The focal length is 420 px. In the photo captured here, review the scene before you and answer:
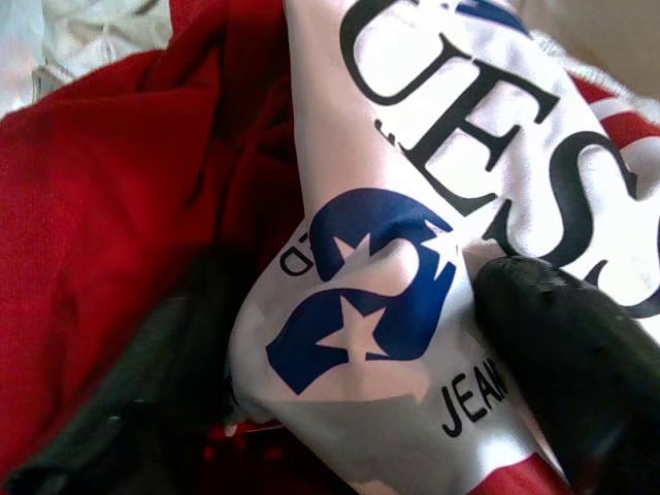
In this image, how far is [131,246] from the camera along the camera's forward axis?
86 mm

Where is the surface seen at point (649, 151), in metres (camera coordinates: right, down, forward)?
(0.085, -0.024, 0.110)

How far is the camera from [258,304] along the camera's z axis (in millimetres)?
76

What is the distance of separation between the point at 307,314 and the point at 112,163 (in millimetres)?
53

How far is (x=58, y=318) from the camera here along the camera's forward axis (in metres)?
0.078

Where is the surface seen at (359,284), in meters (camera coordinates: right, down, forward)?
(0.005, 0.007, 0.073)

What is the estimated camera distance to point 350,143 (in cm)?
8.6

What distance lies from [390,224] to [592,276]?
5.4 centimetres

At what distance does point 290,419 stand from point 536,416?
1.77 inches

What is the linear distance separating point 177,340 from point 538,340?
0.061 meters

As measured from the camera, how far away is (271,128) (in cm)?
10.0

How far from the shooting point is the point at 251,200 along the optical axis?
9.6 cm

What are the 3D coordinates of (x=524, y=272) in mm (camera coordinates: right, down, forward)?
(38, 6, 80)

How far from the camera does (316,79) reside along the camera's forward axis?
0.295 feet

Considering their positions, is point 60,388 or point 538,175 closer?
point 60,388

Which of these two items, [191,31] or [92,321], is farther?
[191,31]

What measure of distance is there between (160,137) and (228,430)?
64 mm

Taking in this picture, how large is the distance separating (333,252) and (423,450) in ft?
0.120

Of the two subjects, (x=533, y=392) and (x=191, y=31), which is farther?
(x=191, y=31)

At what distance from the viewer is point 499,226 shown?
0.098 meters

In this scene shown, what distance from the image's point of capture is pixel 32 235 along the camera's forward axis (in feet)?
0.256
